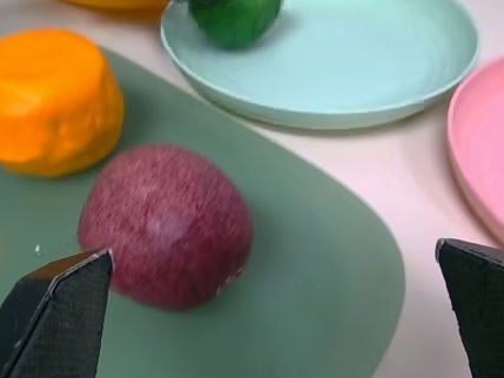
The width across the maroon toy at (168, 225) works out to 6.0 centimetres.
